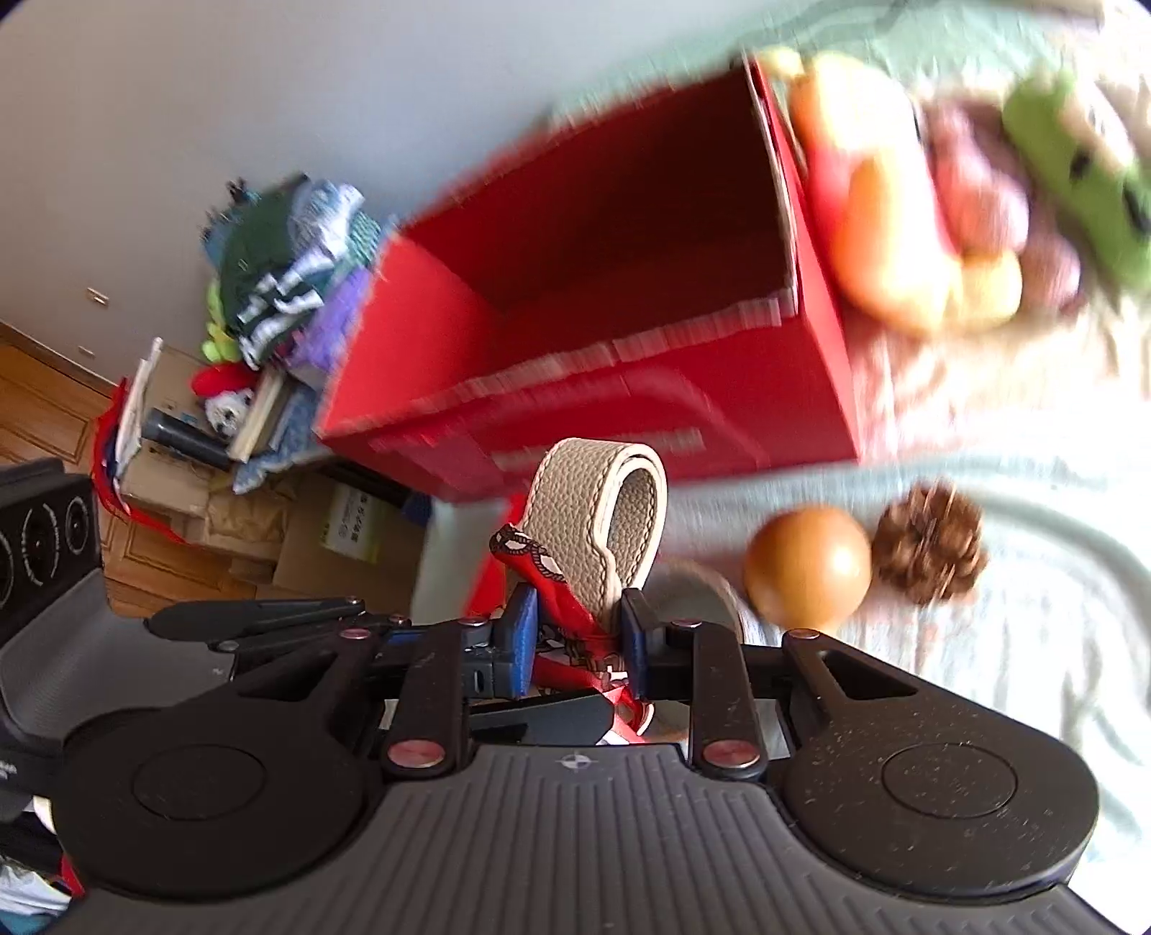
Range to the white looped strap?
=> 0.133 metres
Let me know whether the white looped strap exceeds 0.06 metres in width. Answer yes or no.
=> No
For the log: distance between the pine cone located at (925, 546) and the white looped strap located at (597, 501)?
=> 0.137 metres
